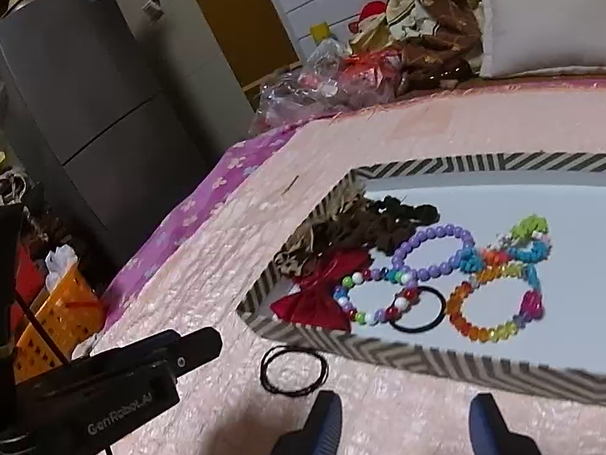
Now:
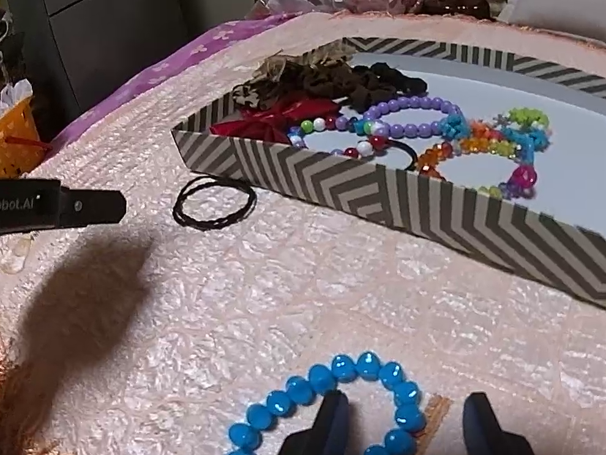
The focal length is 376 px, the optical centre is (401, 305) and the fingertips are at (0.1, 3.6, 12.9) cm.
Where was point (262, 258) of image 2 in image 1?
[348, 419]
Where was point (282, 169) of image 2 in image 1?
[343, 345]
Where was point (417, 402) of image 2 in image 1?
out of view
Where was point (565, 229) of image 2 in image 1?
[559, 371]
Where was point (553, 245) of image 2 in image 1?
[554, 380]
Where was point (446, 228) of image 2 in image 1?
[477, 377]
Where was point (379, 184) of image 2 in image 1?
[421, 356]
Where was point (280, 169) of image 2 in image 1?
[341, 345]
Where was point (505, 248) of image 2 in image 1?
[522, 384]
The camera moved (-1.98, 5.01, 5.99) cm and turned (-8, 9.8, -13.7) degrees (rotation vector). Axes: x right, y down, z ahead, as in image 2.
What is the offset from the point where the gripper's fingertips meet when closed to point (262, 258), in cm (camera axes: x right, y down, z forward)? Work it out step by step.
Match in image 1: (348, 419)
Lens distortion: too large to triangulate
Depth by eye ≈ 17.6 cm
Right of the camera ≈ -6.9 cm
Down from the camera ≈ -2.3 cm
Offset = (right, down, depth) - fingertips = (-6.9, -2.3, 17.6) - (0.1, 3.6, 12.9) = (-7.0, -5.9, 4.7) cm
Would the fingertips close on that exact spot? no
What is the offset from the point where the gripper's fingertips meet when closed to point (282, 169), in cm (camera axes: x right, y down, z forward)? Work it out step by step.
Match in image 1: (343, 345)
Lens distortion: too large to triangulate
Depth by eye ≈ 18.4 cm
Right of the camera ≈ -6.3 cm
Down from the camera ≈ -7.3 cm
Offset = (right, down, depth) - fingertips = (-6.3, -7.3, 18.4) - (0.1, 3.6, 12.9) = (-6.4, -10.9, 5.5) cm
Would the fingertips close on that exact spot? no
